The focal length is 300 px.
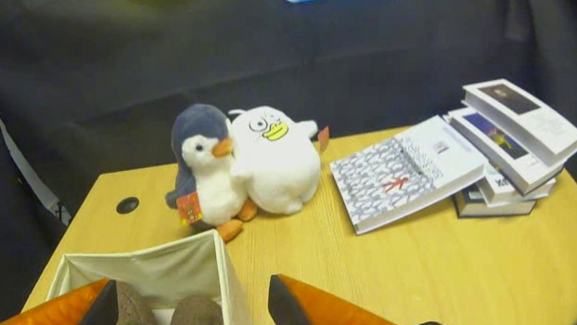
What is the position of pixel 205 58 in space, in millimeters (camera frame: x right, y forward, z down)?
(-189, 688, -296)

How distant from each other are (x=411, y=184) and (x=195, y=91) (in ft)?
1.849

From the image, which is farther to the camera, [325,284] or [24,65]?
[24,65]

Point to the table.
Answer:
(455,283)

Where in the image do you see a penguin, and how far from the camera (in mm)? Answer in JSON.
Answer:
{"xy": [199, 176], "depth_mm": 451}

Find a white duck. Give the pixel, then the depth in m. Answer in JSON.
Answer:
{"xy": [276, 157], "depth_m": 0.475}

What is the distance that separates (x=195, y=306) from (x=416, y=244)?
1.110 feet

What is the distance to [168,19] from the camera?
0.615 m

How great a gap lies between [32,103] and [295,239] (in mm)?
817

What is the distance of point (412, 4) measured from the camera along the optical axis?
2.210 ft

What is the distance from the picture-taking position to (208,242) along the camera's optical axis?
0.297 m

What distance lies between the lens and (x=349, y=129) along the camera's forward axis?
0.864 metres

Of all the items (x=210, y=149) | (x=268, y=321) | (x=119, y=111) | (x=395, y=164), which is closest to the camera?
(x=268, y=321)

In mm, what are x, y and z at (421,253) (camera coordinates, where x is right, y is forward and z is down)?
(217, 424, 152)

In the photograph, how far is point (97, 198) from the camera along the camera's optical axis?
62.1 centimetres

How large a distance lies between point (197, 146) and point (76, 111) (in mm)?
533

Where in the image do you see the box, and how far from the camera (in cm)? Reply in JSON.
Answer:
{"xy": [185, 264], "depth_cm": 30.4}

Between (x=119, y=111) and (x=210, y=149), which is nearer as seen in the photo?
(x=210, y=149)

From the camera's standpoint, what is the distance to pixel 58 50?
57.2 cm

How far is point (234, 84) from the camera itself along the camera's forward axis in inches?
29.18

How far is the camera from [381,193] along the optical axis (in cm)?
48.0
